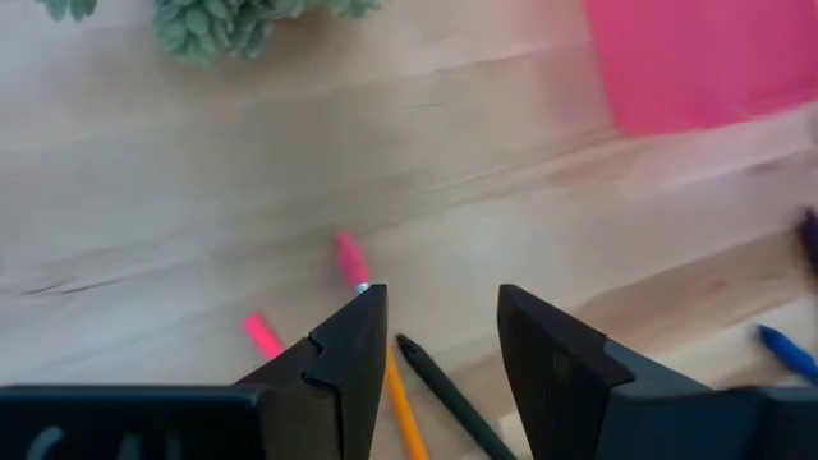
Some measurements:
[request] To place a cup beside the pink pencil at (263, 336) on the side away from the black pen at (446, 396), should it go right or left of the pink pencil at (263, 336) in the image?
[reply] left
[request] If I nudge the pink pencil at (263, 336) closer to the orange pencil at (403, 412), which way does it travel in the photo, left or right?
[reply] right
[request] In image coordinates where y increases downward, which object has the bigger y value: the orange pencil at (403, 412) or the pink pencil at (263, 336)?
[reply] the orange pencil
